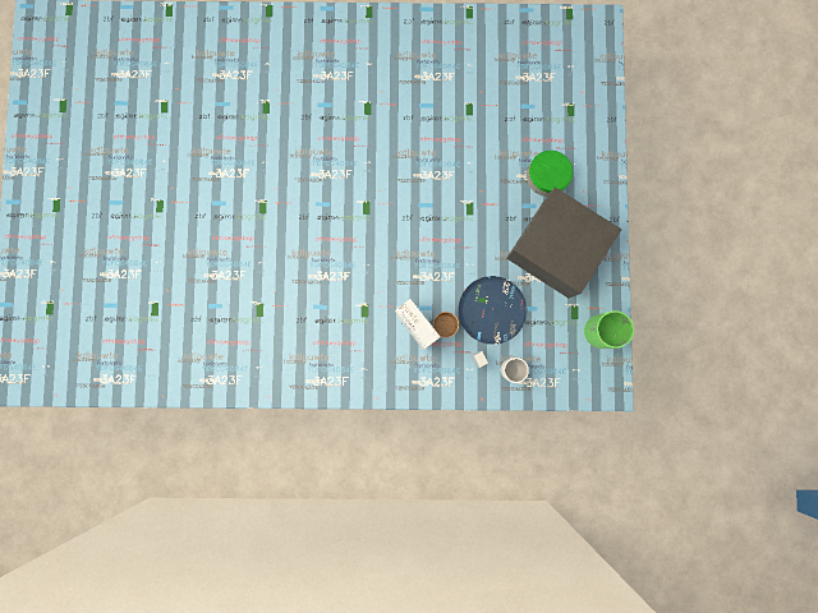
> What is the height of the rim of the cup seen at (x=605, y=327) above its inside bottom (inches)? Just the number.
2.8
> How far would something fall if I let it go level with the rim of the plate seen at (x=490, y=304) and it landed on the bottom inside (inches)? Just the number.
0.4
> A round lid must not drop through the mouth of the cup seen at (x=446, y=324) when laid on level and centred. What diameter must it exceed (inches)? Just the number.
1.8
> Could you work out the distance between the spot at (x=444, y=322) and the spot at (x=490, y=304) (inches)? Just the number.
3.8
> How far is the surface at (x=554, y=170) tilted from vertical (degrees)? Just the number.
90
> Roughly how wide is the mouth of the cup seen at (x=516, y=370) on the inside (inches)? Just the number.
1.6
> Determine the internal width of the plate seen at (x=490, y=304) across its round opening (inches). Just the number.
5.1
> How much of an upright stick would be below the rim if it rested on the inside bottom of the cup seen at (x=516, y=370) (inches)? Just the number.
2.6
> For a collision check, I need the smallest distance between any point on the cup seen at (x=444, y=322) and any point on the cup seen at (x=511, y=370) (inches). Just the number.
4.1
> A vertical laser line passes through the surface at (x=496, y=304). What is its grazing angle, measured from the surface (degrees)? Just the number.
90
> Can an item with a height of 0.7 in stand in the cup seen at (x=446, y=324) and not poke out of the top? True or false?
true
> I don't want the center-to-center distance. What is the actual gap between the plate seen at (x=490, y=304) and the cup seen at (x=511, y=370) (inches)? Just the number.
1.3
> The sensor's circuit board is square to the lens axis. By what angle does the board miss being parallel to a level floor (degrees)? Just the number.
5
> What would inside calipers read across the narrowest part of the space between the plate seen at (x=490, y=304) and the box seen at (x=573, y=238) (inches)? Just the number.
1.4
